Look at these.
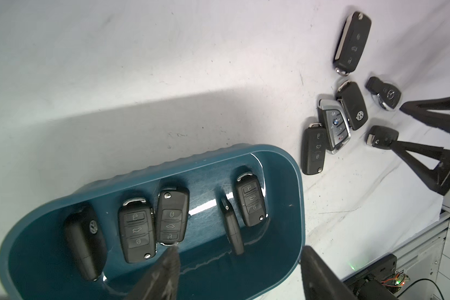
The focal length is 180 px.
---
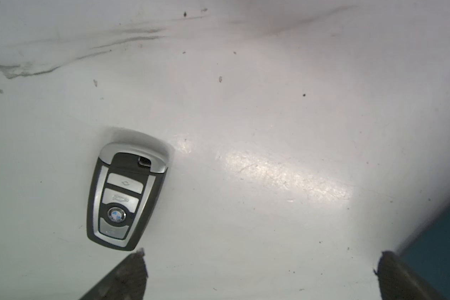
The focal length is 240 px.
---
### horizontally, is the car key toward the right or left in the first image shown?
Left.

